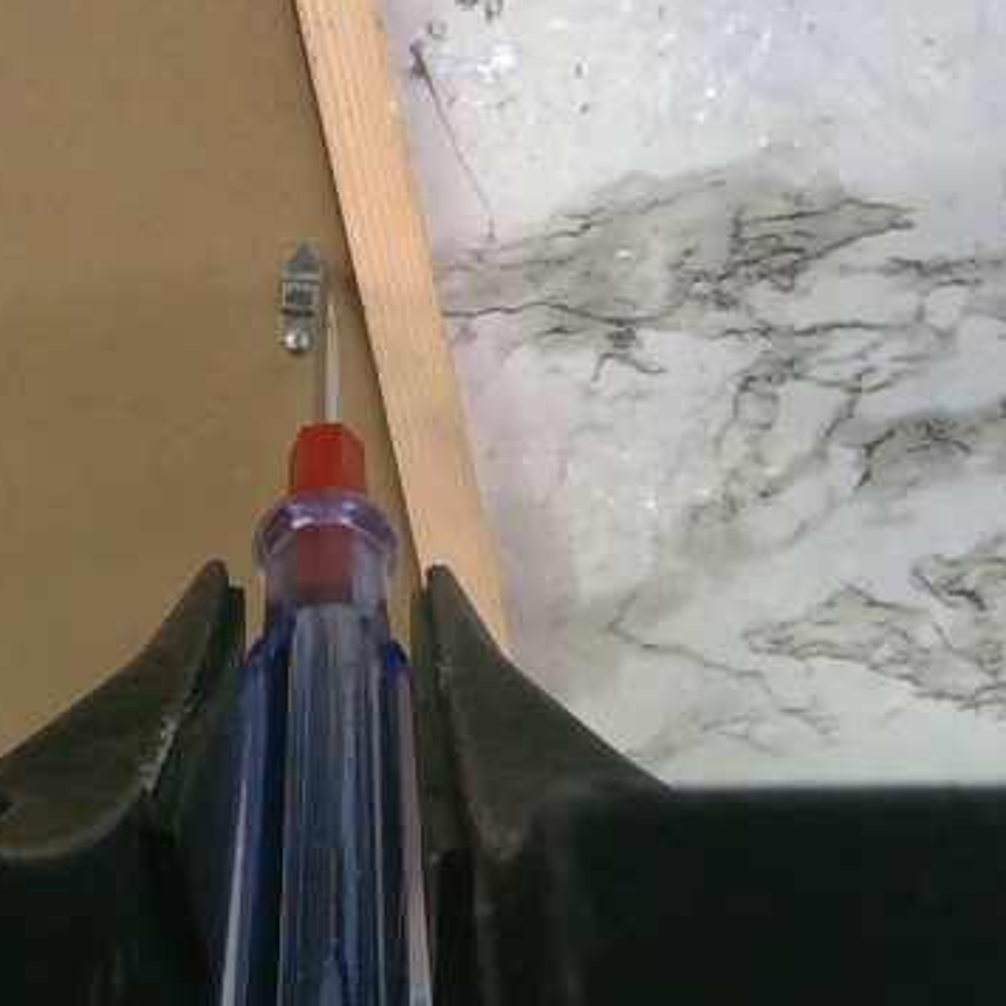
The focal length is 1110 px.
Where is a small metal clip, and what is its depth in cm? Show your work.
Pixel: (303, 278)
Endpoints: (302, 244), (302, 354)
Size in pixels = 354 - 244 = 110 px
Real size ≈ 2.3 cm
Distance = focal length × real size / size in pixels = 1110 × 2.3 / 110 = 23.2 cm
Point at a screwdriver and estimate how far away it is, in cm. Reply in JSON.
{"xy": [320, 976], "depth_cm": 9.5}
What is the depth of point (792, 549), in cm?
25.3
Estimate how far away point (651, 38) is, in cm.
22.9
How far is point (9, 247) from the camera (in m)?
0.225
